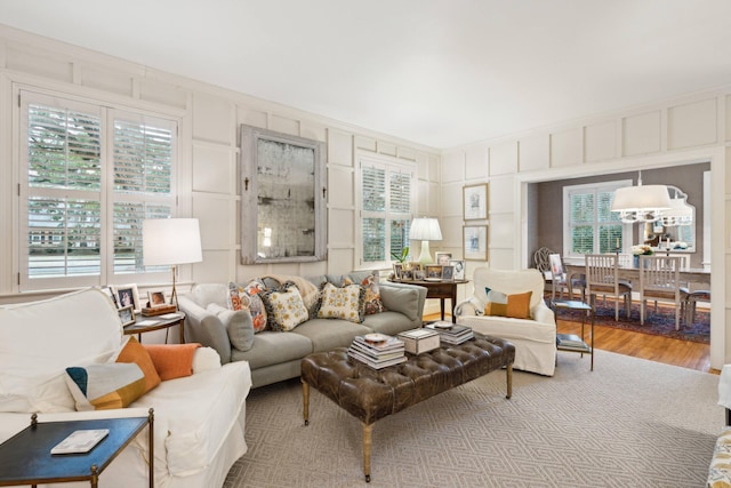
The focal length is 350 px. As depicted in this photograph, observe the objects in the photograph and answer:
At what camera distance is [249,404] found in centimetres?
266

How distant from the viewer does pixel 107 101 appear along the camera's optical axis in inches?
112

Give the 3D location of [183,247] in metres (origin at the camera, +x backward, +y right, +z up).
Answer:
(-2.68, -1.38, -0.03)

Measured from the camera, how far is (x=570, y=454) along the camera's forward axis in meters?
2.02

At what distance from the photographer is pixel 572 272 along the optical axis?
5891mm

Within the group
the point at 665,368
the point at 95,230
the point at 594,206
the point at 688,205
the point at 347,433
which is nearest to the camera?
the point at 347,433

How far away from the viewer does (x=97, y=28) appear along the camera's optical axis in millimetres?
2457

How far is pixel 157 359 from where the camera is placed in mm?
1912

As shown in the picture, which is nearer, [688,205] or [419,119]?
[419,119]

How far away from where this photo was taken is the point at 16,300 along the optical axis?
2.53m

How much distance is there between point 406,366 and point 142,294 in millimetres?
2322

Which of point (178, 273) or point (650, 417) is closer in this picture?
point (650, 417)

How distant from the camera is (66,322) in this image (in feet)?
5.68

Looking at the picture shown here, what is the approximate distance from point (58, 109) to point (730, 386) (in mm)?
4703

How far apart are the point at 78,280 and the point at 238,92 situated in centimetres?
217

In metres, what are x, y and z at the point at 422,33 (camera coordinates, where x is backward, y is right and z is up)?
(-2.50, 0.40, 1.49)

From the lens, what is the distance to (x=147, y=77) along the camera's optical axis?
9.96 ft

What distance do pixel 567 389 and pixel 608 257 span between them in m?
3.34

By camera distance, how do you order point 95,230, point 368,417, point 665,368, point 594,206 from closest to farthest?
point 368,417, point 95,230, point 665,368, point 594,206

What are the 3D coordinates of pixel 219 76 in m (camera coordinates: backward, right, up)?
(-3.17, -1.31, 1.51)

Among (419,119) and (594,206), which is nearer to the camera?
(419,119)

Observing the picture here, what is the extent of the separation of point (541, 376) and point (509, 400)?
0.68 metres

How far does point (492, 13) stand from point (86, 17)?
8.77 feet
